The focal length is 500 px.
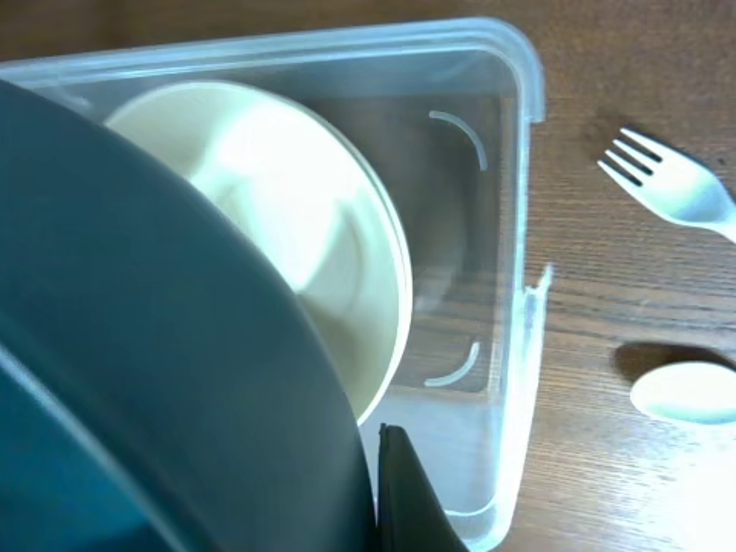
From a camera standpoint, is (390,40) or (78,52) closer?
(390,40)

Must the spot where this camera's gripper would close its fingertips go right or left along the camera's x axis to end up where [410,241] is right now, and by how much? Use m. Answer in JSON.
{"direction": "right", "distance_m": 0.026}

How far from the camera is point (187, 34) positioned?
274 mm

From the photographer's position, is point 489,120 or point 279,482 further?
point 489,120

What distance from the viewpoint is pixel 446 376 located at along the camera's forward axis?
0.28 metres

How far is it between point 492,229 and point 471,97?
0.213 feet

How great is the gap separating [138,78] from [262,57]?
2.16 inches

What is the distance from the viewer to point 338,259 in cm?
26.0

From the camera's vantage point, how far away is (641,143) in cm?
22.1

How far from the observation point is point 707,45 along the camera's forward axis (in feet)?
0.69

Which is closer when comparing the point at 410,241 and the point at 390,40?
the point at 390,40

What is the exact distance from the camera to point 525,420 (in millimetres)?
176

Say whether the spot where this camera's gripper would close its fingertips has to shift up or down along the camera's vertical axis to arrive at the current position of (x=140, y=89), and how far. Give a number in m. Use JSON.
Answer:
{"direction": "up", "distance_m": 0.111}

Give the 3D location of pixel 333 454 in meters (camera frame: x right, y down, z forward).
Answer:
(-0.005, 0.025, 0.068)

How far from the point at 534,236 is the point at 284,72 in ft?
0.46

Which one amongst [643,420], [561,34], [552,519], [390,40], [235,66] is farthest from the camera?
[552,519]

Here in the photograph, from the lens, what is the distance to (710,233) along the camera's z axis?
22.6 cm

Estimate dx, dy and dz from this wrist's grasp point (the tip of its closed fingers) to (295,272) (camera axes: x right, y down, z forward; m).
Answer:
(-0.036, -0.037, 0.177)

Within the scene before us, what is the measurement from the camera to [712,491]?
254 mm

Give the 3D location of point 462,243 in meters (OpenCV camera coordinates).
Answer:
(0.048, -0.017, 0.259)

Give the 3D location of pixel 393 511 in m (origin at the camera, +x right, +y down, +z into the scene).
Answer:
(0.003, 0.031, 0.065)

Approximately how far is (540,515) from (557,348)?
0.10m

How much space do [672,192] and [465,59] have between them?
4.89 inches

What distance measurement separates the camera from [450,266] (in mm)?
264

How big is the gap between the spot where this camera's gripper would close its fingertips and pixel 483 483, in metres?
0.14

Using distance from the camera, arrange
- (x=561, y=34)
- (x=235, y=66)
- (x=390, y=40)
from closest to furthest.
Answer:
(x=390, y=40) < (x=235, y=66) < (x=561, y=34)
